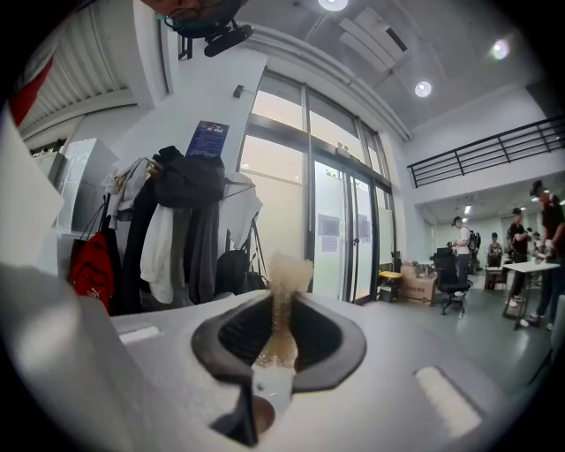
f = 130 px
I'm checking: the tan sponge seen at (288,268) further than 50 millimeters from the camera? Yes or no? yes
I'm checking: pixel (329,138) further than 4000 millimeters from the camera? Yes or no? no
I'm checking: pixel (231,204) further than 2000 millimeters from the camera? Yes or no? no
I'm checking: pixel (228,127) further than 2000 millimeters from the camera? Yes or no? no
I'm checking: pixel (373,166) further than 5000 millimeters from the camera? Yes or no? no
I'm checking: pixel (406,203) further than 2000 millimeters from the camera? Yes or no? yes
